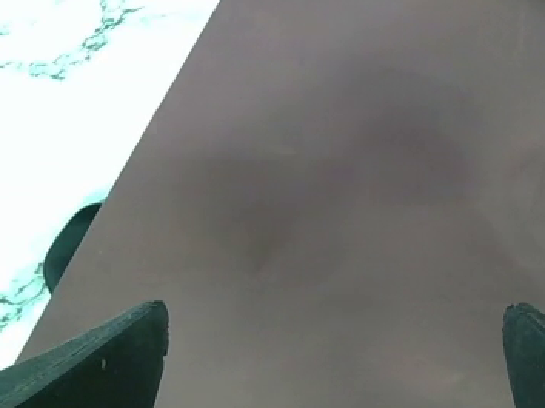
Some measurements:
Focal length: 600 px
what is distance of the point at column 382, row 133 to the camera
0.244 m
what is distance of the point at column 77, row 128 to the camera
0.265 m
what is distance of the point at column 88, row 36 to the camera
0.255 m
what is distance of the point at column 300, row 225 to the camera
0.257 m
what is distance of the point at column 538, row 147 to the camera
0.236 m
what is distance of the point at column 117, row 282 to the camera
0.261 m
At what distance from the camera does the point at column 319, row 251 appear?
0.258 m
